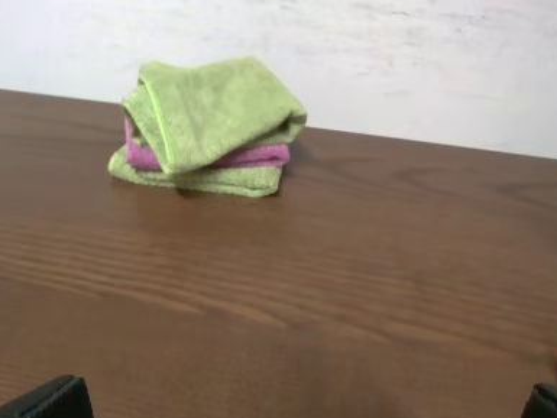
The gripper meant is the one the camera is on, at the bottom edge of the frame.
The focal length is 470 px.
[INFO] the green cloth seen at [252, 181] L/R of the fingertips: left
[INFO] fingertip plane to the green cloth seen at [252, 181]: 366 mm
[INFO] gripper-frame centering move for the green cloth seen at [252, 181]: left: 50 mm; down: 81 mm
